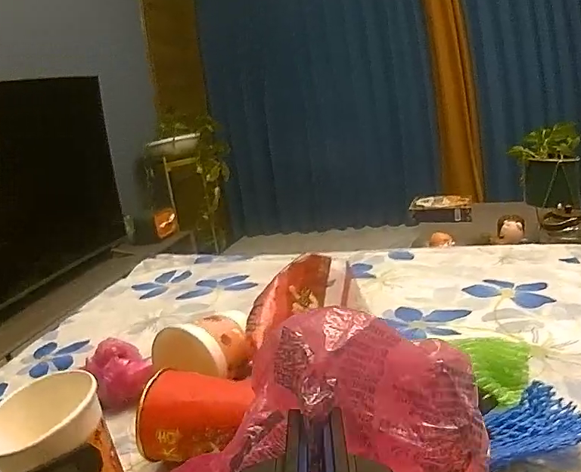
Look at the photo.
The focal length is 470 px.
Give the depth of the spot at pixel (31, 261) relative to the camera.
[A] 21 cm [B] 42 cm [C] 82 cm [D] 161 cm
D
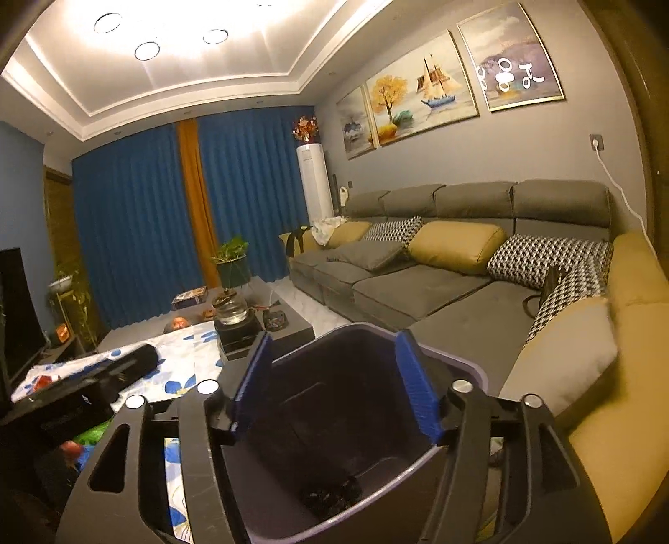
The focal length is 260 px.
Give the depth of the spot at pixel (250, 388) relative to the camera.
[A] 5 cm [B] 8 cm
B
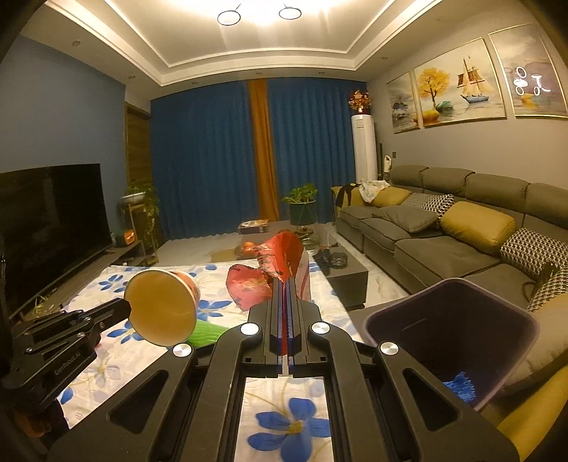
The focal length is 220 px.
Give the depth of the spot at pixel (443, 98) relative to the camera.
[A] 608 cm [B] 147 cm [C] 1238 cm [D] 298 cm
B
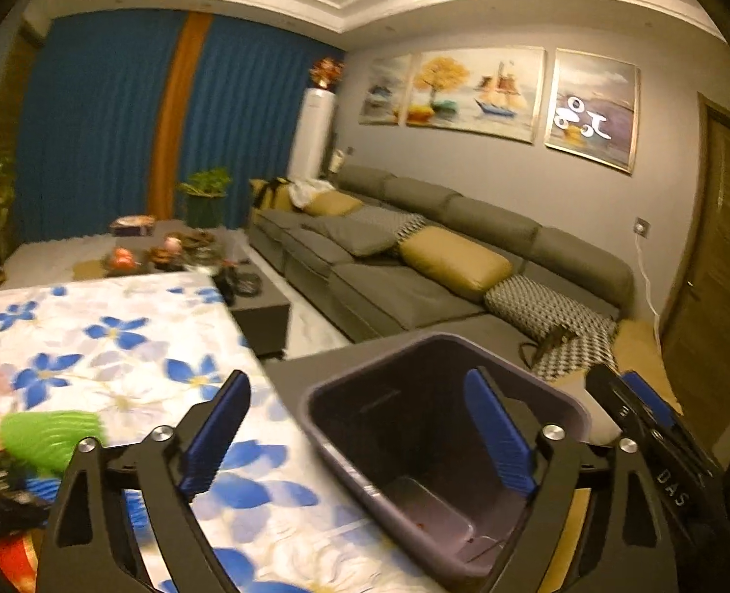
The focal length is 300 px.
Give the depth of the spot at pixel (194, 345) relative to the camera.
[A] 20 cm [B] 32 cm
B
